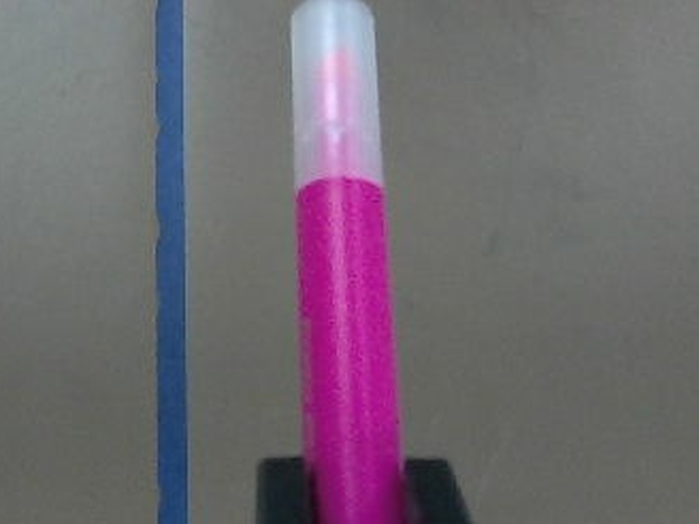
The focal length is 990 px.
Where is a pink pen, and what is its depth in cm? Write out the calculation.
Position in the image: (342, 199)
Edges: (300, 339), (392, 334)
Span in pixels = √((392 − 300)² + (339 − 334)²) = 92 px
Real span ≈ 1.5 cm
Distance from the camera = focal length × real span ÷ span in pixels = 990 × 1.5 ÷ 92 = 16.1 cm
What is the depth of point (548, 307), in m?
0.351
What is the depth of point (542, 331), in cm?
34.9
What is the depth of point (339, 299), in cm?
15.7
